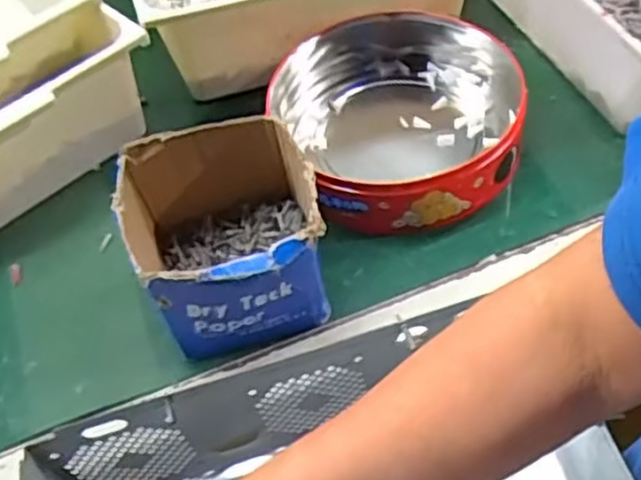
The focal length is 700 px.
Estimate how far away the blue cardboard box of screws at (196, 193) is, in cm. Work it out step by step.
Endpoints: (196, 127), (254, 348)
True size ≈ 18.5 cm
Size in pixels = √((254 - 196)² + (348 - 127)²) = 228 px
Distance = focal length · true size / size in pixels = 700 · 18.5 / 228 = 56.8 cm
